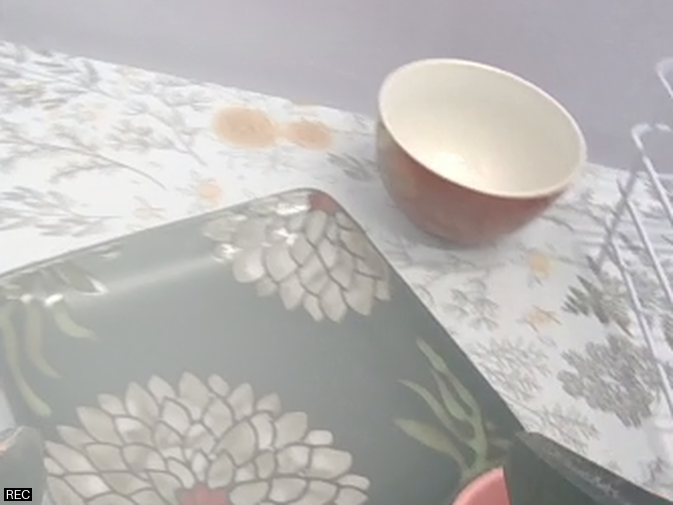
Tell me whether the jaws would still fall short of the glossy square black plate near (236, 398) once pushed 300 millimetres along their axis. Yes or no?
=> No
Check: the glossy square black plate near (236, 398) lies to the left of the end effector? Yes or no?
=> Yes
